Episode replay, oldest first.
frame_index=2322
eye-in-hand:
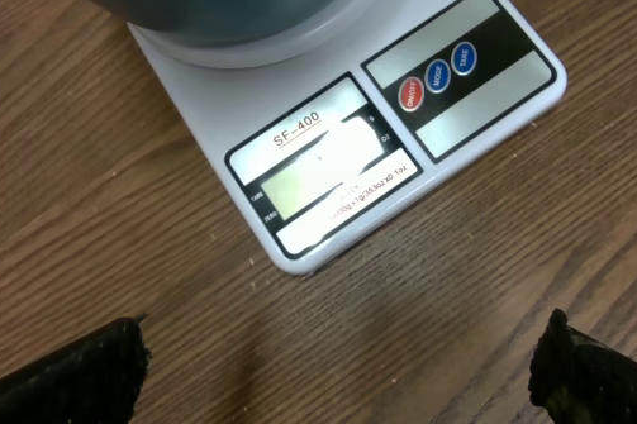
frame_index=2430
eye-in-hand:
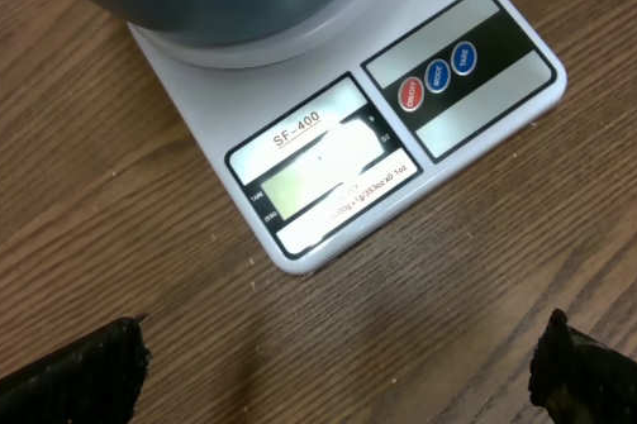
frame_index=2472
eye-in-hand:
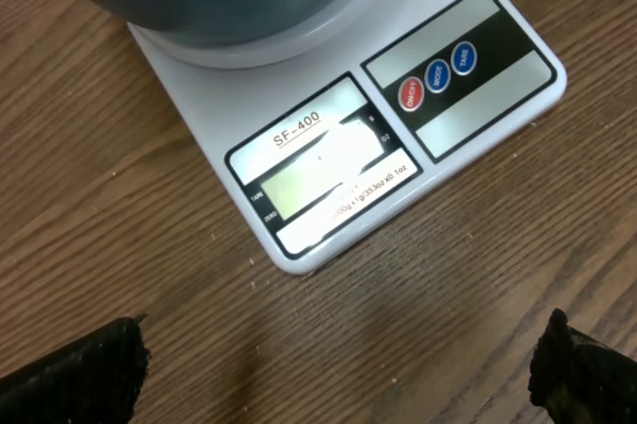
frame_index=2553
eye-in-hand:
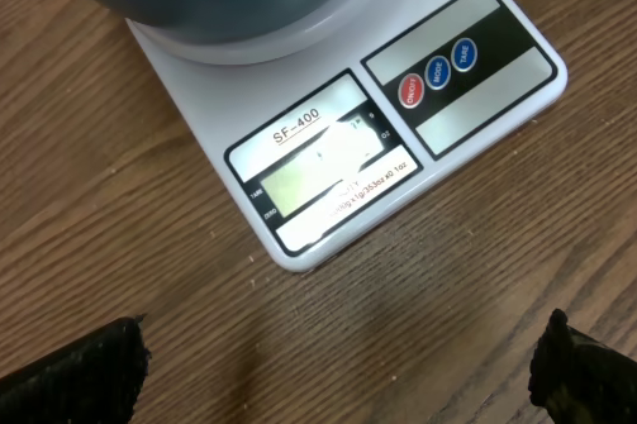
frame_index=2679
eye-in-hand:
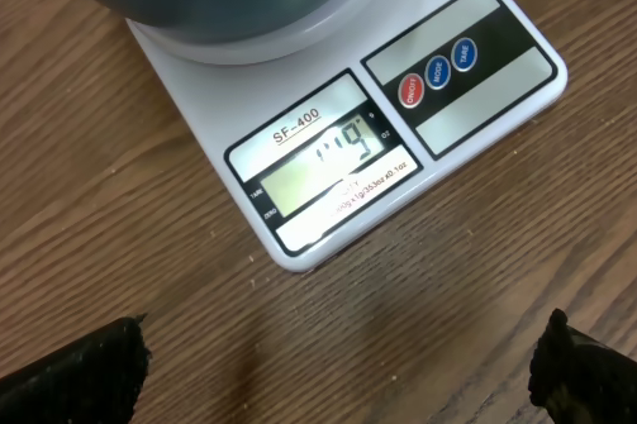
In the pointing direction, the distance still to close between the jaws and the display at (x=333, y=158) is 9cm.
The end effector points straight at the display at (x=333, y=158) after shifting 1cm to the left and 1cm up.
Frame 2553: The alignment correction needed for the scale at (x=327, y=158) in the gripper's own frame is 1cm to the left and 1cm up.
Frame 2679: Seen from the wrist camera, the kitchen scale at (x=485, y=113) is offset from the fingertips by 6cm to the right.
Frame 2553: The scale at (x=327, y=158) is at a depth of 18cm.
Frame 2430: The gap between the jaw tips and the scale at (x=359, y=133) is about 10cm.
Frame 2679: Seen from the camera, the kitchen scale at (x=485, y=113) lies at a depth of 18cm.
